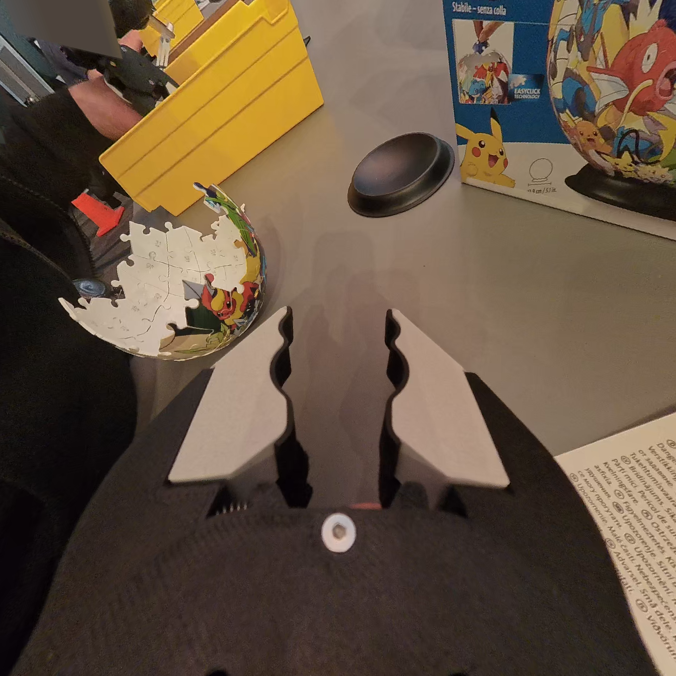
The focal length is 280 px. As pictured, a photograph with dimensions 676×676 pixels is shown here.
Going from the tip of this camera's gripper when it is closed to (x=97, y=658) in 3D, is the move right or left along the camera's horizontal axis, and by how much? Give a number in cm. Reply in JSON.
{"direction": "left", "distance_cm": 3.2}

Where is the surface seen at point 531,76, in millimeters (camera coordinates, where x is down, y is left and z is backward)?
(-119, -88, -129)

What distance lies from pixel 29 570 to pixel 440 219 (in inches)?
13.74

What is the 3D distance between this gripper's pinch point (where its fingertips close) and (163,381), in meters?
0.20

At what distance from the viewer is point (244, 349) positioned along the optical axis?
0.332ft

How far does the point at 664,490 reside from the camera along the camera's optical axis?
0.10 metres

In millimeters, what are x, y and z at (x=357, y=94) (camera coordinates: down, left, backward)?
(-300, -24, -349)

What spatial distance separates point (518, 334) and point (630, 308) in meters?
0.05

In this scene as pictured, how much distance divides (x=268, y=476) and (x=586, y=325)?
157 mm

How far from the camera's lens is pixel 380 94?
1.068 ft

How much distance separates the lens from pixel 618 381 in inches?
4.79

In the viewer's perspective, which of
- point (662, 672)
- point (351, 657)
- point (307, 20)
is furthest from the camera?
point (307, 20)

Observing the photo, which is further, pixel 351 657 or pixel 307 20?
pixel 307 20

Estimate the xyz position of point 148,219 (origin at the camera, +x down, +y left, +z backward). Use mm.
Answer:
(-200, 320, -479)

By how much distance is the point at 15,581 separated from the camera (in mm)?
168

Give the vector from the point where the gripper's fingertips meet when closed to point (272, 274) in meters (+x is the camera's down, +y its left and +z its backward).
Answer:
(-0.044, 0.061, -0.111)

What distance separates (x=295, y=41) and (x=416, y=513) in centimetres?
46.0

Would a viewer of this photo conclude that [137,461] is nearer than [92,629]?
No

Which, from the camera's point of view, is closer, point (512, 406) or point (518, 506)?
point (518, 506)

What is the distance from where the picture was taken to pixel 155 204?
407 millimetres

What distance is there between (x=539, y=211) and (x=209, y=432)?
0.21 m

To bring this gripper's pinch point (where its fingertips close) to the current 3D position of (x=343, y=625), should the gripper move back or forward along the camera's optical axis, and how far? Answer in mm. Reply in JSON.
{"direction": "back", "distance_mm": 113}

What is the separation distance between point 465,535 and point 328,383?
5.45 inches

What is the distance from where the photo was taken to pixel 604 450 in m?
0.11

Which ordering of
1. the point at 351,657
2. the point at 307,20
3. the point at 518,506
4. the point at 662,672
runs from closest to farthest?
the point at 351,657 → the point at 518,506 → the point at 662,672 → the point at 307,20

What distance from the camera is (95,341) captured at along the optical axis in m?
0.25

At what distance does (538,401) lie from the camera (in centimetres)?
13.1
